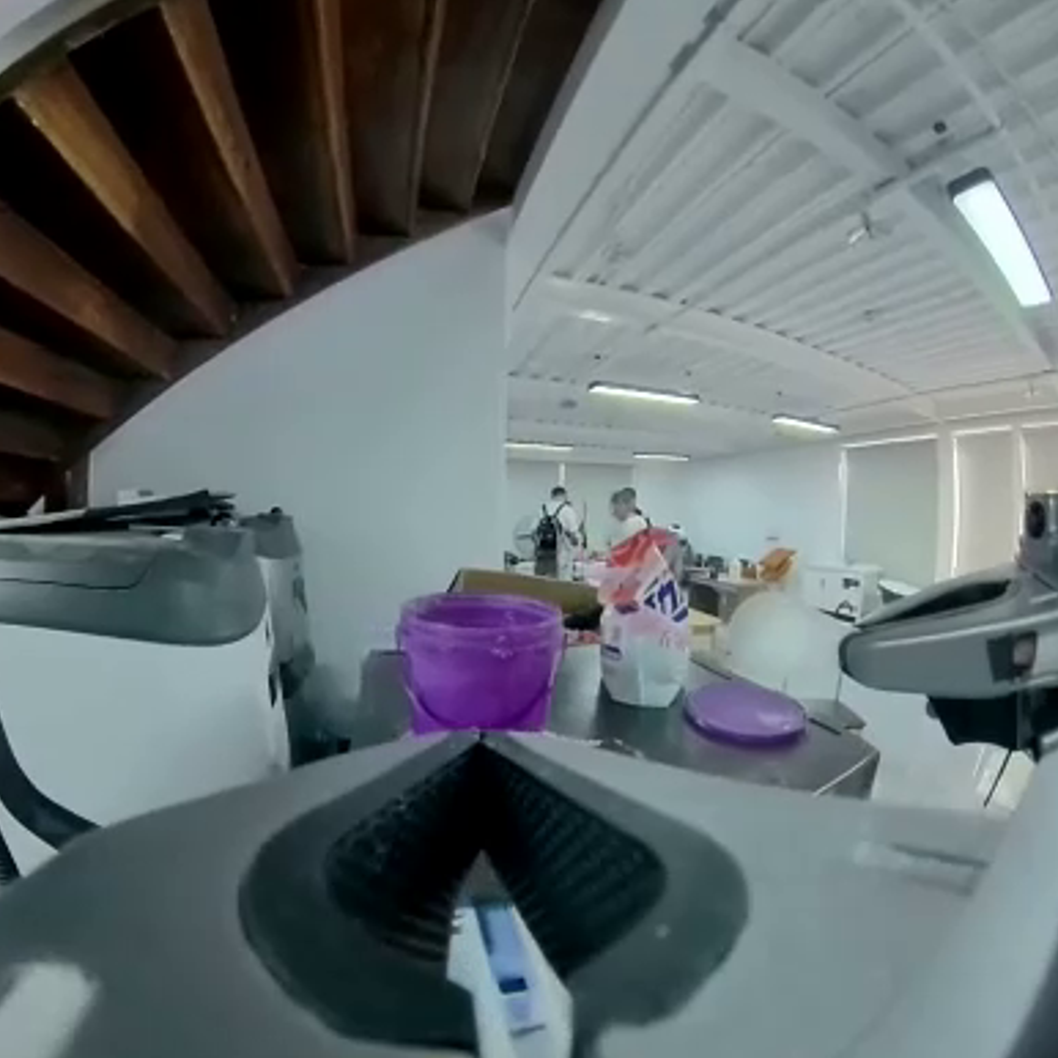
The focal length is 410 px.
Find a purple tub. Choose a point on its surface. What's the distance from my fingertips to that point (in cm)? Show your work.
Where the fingertips would meet: at (502, 717), depth ~ 11.0 cm
Purple tub: at (478, 656), depth ~ 33.8 cm
Ahead = object depth - fingertip depth = 33.8 - 11.0 = 22.8 cm
Right of the fingertips ~ -0.4 cm
Down from the fingertips ~ 5.5 cm
Distance = sqrt(ahead**2 + right**2 + down**2) = sqrt(22.8**2 + (-0.4)**2 + 5.5**2) = 23.5 cm
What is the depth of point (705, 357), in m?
3.132
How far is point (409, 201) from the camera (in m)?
1.238
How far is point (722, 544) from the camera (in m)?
5.189
